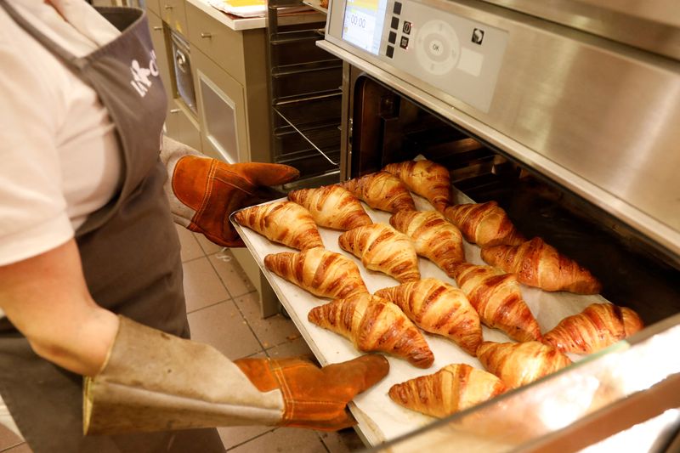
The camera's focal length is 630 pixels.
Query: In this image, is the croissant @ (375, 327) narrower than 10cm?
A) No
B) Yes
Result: B
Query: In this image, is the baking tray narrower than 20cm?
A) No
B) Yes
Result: A
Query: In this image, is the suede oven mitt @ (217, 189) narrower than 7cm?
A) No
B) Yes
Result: A
